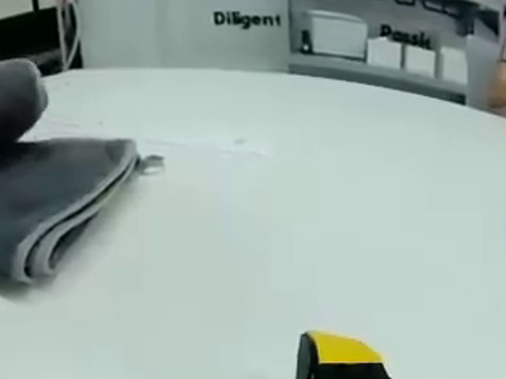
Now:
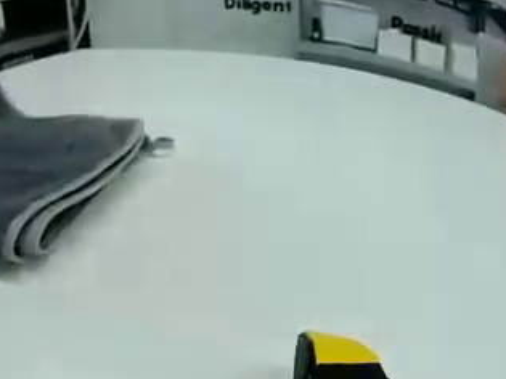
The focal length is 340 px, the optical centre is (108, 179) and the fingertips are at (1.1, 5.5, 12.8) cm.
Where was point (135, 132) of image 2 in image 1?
[128, 151]
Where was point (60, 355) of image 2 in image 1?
[65, 371]
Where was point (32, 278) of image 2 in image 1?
[40, 298]
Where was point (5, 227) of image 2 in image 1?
[13, 248]
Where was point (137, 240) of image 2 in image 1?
[136, 258]
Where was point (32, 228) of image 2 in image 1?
[41, 249]
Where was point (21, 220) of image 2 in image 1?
[29, 241]
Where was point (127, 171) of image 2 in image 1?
[123, 190]
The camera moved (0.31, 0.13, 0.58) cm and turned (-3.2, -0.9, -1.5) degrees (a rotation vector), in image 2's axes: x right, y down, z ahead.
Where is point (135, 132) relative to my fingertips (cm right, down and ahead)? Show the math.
In image 1: (128, 151)
Lens distortion: small
Without the rotation = (128, 151) rotated by (3.2, 0.9, 1.5) degrees = (134, 132)
Disparity in x = 134 − 135 = -1 px, too small to triangulate
Depth by eye ≈ 27.6 cm
Right of the camera = (x − centre x) × depth ÷ focal length = (135 − 108) × 27.6 ÷ 340 = 2.2 cm
Down from the camera = (y − centre y) × depth ÷ focal length = (132 − 179) × 27.6 ÷ 340 = -3.8 cm
From the fingertips = (right, down, depth) − fingertips = (2.2, -3.8, 27.6) − (1.1, 5.5, 12.8) = (1.1, -9.3, 14.8) cm
Would the fingertips close on that exact spot? no
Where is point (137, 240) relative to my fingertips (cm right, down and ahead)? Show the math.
In image 1: (136, 258)
Lens distortion: small
Without the rotation = (136, 258) rotated by (3.2, 0.9, 1.5) degrees = (139, 239)
Disparity in x = 139 − 137 = 2 px, too small to triangulate
Depth by eye ≈ 20.8 cm
Right of the camera = (x − centre x) × depth ÷ focal length = (137 − 108) × 20.8 ÷ 340 = 1.8 cm
Down from the camera = (y − centre y) × depth ÷ focal length = (240 − 179) × 20.8 ÷ 340 = 3.7 cm
From the fingertips = (right, down, depth) − fingertips = (1.8, 3.7, 20.8) − (1.1, 5.5, 12.8) = (0.7, -1.8, 8.0) cm
Would the fingertips close on that exact spot? no
